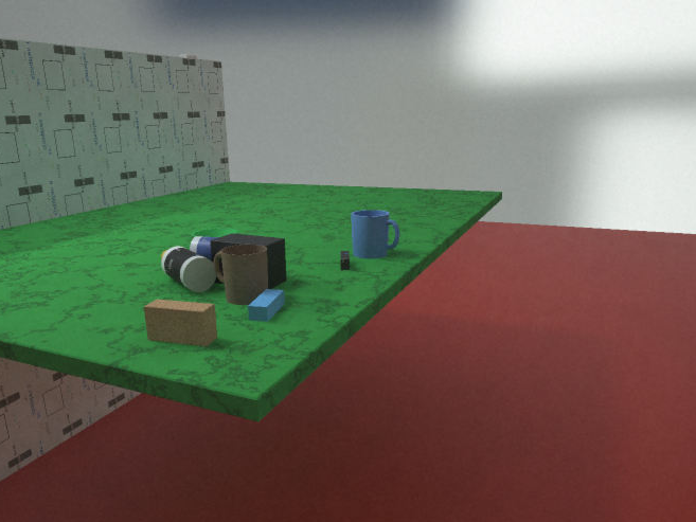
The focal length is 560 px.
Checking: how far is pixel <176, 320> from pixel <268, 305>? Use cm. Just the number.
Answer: 14.3
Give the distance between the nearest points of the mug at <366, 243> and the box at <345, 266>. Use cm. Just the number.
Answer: 3.4
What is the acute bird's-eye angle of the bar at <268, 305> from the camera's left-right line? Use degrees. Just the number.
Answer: 79
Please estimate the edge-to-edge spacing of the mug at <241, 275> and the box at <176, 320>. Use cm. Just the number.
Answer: 13.1
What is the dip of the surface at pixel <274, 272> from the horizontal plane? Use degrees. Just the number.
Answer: 90
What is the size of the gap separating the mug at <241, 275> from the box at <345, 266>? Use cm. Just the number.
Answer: 18.9
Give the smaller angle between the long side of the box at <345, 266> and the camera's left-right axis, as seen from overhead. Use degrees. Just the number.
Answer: 89
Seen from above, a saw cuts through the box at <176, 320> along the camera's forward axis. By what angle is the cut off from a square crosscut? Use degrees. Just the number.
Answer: 14
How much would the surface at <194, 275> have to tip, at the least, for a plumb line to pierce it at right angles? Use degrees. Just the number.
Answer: 90
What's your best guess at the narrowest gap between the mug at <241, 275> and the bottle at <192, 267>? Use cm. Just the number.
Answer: 0.9
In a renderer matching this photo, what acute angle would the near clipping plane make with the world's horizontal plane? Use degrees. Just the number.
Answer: 75
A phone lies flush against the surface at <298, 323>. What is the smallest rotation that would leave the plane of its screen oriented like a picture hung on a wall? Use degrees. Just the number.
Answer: 90
